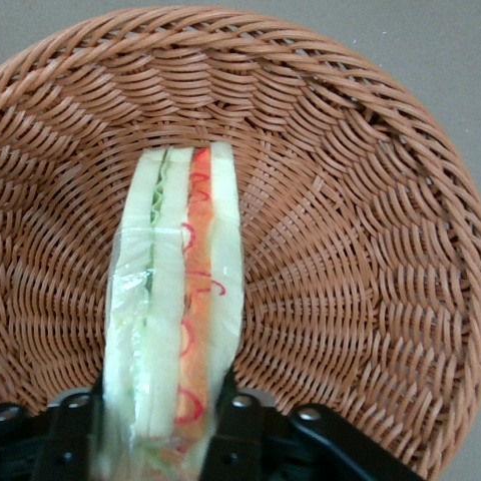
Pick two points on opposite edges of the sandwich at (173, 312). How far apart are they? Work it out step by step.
Physical size ~ 5.0 cm
Edges: (106, 307), (241, 317)
Apparent size = sqrt((241 - 106)**2 + (317 - 307)**2) = 135 px
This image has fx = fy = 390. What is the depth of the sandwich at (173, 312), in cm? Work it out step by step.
Depth = focal length * physical size / apparent size = 390 * 5.0 / 135 = 14.4 cm
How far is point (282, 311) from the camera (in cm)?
22.6
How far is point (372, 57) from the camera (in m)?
0.212
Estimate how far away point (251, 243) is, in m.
0.219
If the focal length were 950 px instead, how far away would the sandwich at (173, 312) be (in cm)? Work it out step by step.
Depth = focal length * physical size / apparent size = 950 * 5.0 / 135 = 35.2 cm
